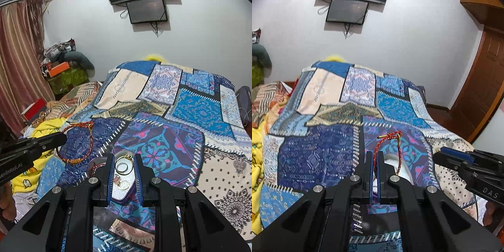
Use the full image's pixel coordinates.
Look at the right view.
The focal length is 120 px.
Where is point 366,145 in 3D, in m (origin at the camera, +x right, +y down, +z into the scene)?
(-0.026, 0.044, 0.269)

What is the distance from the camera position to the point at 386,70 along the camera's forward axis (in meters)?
1.403

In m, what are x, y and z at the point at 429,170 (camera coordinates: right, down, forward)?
(0.137, 0.118, 0.283)

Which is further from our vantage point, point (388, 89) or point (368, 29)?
point (368, 29)

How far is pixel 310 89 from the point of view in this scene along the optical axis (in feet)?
1.439

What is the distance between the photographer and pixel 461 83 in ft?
5.580

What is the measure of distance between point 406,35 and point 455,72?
1.089 m

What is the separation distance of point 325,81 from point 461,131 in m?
2.131

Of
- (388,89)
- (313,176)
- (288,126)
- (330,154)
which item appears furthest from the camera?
(388,89)

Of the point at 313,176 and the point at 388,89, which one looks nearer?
the point at 313,176

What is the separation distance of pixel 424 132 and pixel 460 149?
0.501ft

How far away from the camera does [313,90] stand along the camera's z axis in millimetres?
443

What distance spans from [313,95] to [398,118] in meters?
0.375

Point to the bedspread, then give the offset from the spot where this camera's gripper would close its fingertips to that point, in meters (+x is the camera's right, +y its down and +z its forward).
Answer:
[329,155], offset (-0.097, 0.026, 0.093)

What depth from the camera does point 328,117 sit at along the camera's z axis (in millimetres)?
364

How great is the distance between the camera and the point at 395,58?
4.266 ft

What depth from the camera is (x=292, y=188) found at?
0.585 ft

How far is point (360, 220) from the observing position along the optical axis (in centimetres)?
15.0
